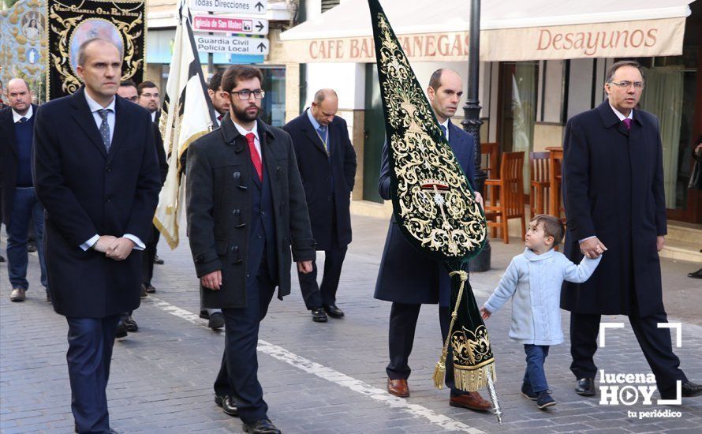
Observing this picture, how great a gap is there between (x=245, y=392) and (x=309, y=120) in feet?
12.4

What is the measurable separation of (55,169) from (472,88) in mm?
6828

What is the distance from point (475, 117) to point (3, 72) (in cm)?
848

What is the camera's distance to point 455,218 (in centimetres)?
584

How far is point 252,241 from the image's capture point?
5.51 metres

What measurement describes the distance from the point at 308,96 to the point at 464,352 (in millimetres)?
13420

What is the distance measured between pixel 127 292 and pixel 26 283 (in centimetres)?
470

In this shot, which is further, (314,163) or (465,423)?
(314,163)

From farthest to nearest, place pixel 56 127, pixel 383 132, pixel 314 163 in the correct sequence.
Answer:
pixel 383 132
pixel 314 163
pixel 56 127

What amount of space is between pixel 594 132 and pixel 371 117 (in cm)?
1113

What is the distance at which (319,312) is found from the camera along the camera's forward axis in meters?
8.70

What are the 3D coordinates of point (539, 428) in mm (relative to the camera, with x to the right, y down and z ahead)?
(1048, 1176, 5680)

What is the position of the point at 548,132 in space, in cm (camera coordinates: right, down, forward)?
(273, -116, 1406)

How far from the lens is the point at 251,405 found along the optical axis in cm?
546

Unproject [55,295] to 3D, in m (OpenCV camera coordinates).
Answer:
(-1.50, 0.40, 5.19)

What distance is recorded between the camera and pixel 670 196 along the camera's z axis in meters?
13.1

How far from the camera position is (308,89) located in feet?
61.6

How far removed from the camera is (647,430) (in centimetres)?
568

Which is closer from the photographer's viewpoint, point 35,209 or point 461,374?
point 461,374

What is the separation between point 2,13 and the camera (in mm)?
16062

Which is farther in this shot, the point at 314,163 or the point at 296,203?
the point at 314,163

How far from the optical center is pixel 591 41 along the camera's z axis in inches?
406

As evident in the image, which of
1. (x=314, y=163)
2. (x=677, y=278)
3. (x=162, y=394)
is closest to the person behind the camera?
(x=162, y=394)
